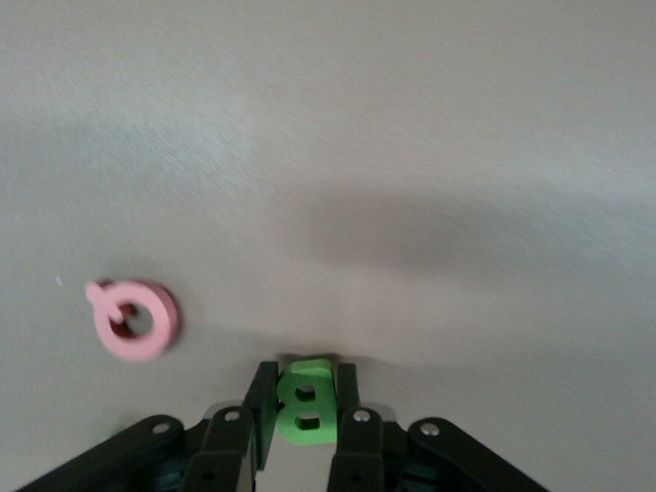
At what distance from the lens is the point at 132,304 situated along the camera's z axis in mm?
168

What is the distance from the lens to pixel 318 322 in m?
0.165

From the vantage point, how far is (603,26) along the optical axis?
14.2 centimetres

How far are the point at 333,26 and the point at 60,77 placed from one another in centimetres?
10.9

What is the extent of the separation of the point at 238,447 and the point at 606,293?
0.148m

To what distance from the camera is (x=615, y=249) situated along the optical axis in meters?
0.154

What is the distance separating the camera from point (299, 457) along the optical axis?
0.574ft

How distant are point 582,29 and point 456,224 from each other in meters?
0.083

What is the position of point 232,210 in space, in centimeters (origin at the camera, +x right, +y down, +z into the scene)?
(-4.0, -1.6, 15.9)

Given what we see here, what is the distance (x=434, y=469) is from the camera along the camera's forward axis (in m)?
0.103

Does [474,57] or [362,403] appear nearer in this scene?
[474,57]

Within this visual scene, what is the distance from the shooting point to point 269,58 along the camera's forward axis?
150 mm

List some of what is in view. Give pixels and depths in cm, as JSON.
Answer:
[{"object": "pink letter", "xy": [133, 320], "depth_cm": 16.9}, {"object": "green letter", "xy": [303, 404], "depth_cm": 14.9}]

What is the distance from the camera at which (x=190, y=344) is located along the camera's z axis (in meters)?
0.169

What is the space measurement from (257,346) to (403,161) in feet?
0.317

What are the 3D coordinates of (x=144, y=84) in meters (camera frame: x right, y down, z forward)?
(-0.073, -0.065, 0.154)
